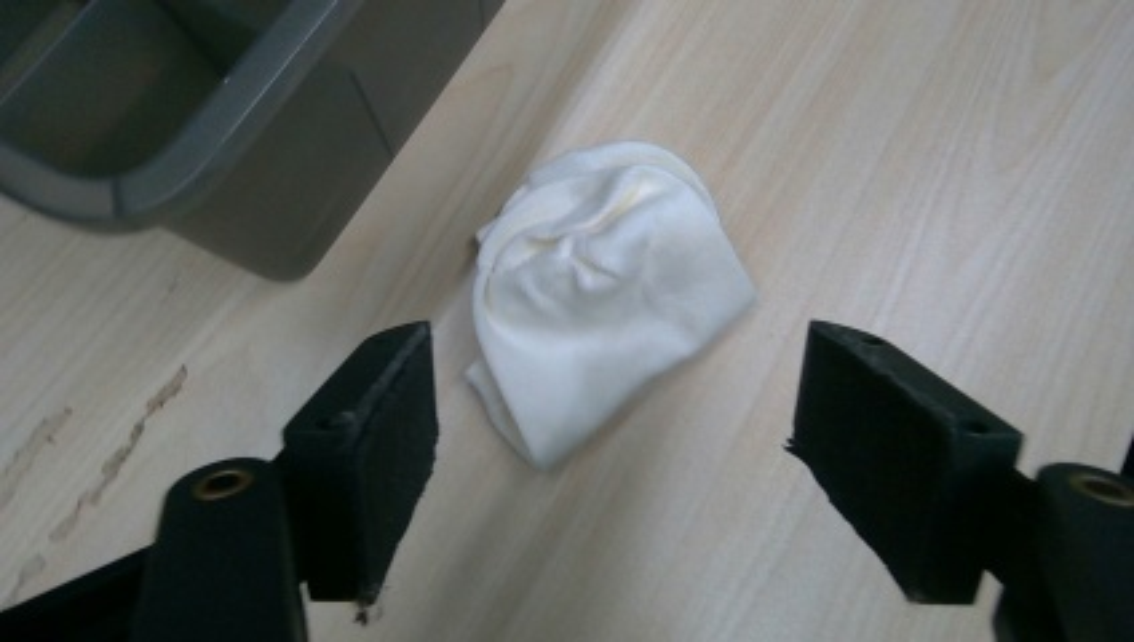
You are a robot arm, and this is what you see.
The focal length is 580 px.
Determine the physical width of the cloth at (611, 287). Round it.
about 9 centimeters

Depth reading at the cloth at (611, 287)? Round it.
about 17 centimeters

